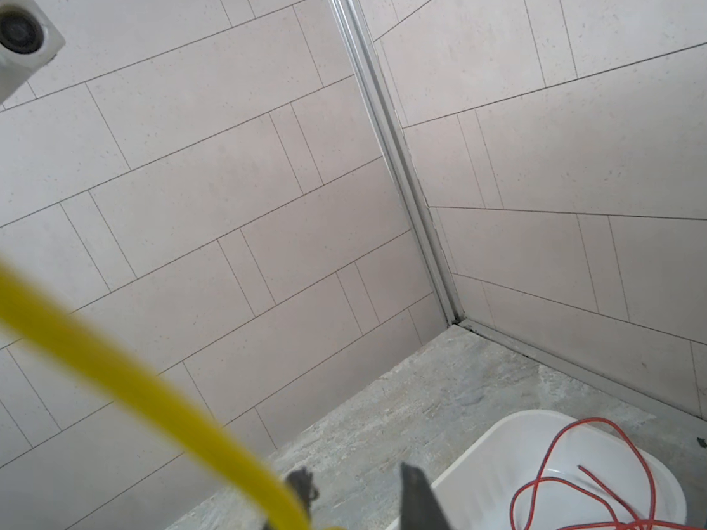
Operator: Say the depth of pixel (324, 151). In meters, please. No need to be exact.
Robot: 0.69 meters
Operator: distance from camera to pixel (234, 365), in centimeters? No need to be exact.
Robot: 68 centimeters
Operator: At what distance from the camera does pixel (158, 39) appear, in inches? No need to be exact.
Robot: 23 inches
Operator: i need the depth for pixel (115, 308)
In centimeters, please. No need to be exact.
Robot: 61 centimeters
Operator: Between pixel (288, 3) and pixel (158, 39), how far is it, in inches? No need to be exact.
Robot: 8 inches
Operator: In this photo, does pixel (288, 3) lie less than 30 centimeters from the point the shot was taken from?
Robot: No
